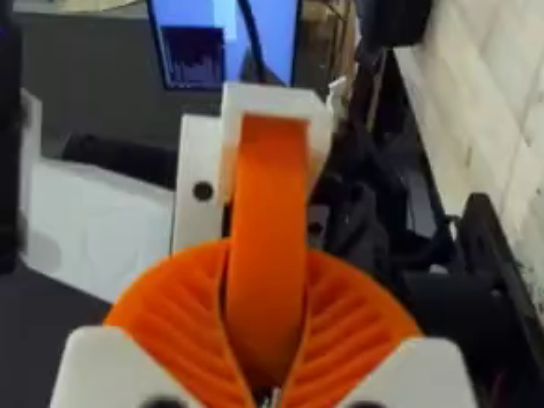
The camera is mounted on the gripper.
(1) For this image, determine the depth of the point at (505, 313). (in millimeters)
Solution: Around 396 millimeters.
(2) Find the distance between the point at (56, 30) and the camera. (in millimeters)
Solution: It's about 3321 millimeters away.
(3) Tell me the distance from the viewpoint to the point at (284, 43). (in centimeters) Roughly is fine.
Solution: About 193 centimeters.
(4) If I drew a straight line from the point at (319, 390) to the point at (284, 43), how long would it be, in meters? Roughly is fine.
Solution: Roughly 1.87 meters in a straight line.
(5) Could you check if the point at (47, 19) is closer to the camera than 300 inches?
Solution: yes
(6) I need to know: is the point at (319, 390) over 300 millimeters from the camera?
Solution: no
